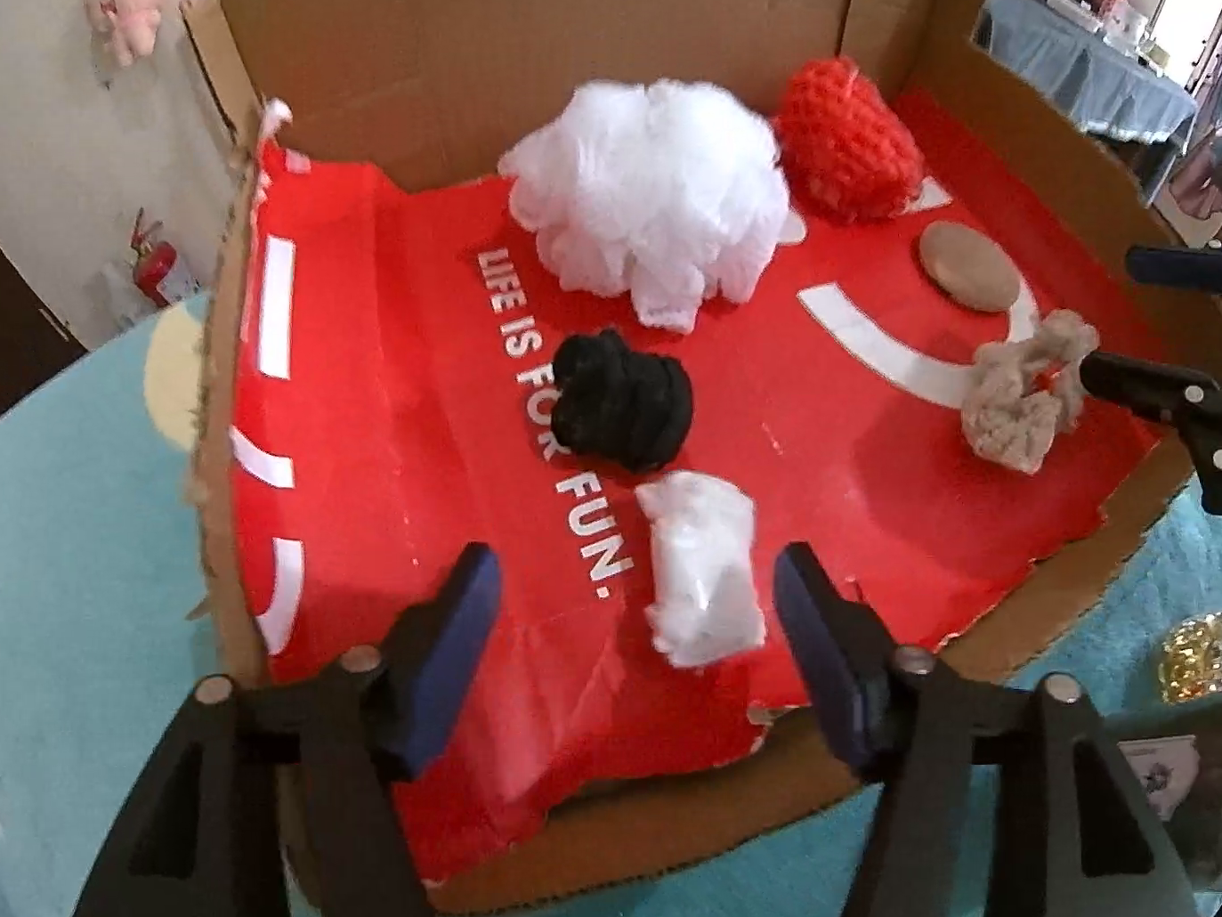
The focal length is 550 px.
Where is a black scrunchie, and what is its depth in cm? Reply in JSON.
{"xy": [622, 400], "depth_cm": 14.6}
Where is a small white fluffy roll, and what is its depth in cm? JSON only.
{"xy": [704, 576], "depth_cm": 13.0}
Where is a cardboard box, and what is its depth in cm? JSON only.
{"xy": [545, 28], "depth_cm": 18.3}
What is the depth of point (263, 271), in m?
0.145
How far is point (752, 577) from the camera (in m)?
0.137
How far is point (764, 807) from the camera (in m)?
0.092
